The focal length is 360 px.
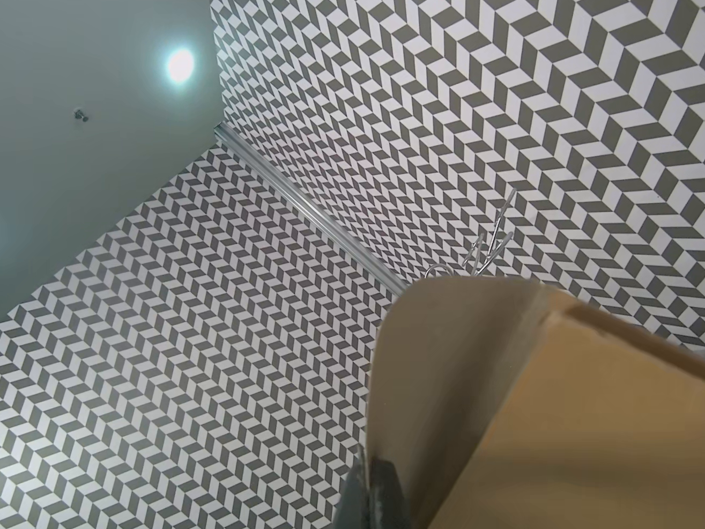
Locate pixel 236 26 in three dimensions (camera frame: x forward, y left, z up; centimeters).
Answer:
(64.6, 21.1, 40.4)

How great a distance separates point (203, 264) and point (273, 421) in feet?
1.211

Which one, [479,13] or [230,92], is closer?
[479,13]

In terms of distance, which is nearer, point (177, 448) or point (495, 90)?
point (495, 90)

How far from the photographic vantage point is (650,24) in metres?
0.317

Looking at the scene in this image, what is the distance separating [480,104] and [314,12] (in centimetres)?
27.2

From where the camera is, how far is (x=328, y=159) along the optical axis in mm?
762

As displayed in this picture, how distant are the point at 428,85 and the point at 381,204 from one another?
11.44 inches

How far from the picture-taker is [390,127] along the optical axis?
590 millimetres

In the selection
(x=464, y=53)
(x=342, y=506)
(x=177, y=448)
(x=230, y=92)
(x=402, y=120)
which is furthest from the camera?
(x=230, y=92)

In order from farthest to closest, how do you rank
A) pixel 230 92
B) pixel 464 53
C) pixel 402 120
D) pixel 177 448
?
pixel 230 92 > pixel 177 448 > pixel 402 120 > pixel 464 53

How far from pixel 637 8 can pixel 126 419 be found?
0.937 m

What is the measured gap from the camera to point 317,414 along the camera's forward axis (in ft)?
2.618

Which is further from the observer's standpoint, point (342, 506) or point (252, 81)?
point (252, 81)

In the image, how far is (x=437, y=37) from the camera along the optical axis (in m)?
0.437

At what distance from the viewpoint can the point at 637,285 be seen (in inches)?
20.25

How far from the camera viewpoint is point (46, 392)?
0.684 metres

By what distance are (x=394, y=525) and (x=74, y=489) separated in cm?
85.6

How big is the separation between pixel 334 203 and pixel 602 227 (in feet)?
1.761

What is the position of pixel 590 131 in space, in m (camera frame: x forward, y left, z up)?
(0.408, -0.262, 0.138)

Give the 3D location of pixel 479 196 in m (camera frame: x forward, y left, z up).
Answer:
(0.579, -0.201, 0.101)

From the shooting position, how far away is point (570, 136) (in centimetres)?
42.5

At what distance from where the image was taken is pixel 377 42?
0.492 m
